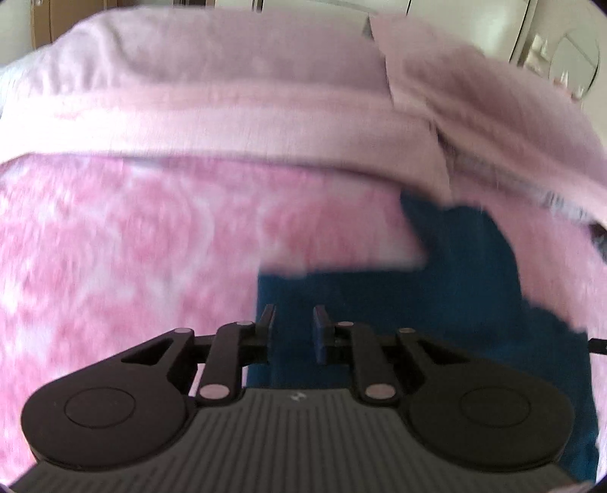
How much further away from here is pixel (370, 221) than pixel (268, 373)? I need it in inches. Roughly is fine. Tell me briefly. Close to 6 inches.
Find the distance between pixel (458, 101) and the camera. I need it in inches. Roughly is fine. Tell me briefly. Depth: 13 inches.
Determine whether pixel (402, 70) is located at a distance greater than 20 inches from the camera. No
